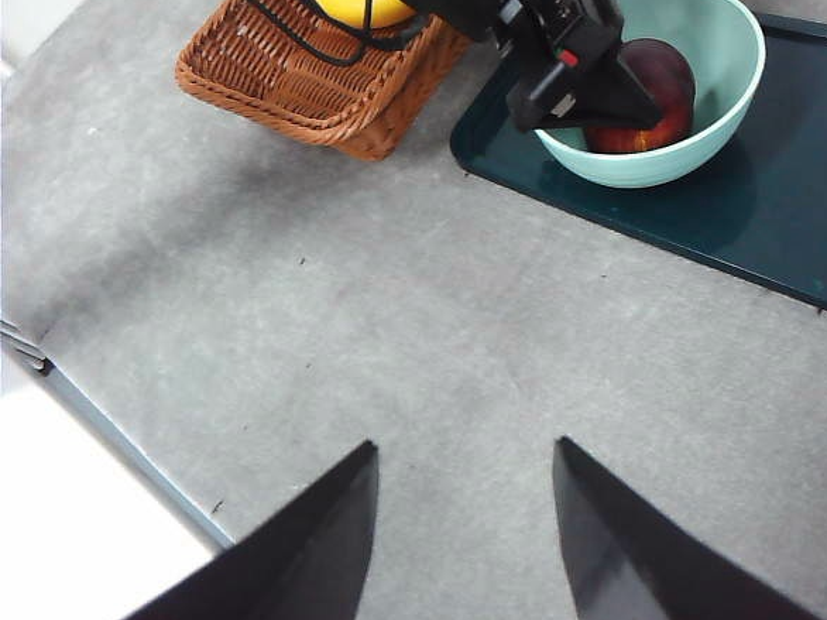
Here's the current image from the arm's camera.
Describe the move, relative to the hand, that would put the fingertips at the bowl at (723, 41). Measure in millimeters.
Answer:
136 right / 81 up / 258 forward
Which way should I jog the tool to line it up with the plum at (656, 84), left or right?
Answer:
right
How far forward along the tool axis does the plum at (656, 84) sit relative to the gripper's fingertips? Measure in millimeters. Digits only.
Answer:
232
